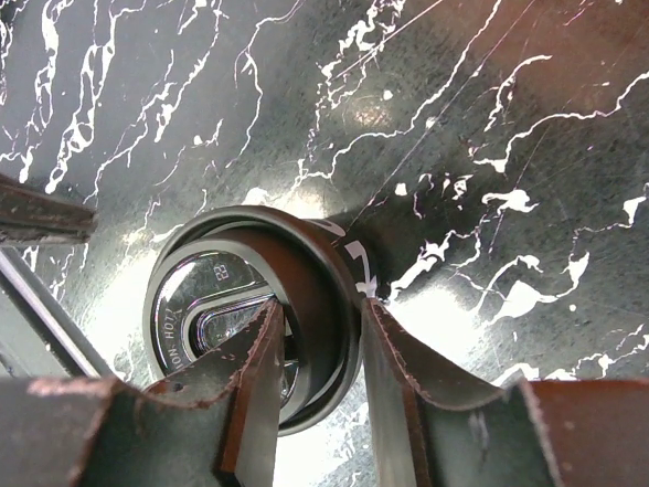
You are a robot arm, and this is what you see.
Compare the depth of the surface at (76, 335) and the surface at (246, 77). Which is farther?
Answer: surface at (76, 335)
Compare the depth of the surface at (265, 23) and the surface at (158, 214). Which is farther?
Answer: surface at (158, 214)
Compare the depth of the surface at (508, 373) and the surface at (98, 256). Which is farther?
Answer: surface at (98, 256)
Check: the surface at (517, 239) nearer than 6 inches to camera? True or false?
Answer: false
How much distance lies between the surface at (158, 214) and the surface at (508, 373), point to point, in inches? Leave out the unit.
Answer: 9.5
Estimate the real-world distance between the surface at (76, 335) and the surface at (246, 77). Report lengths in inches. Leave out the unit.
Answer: 10.1
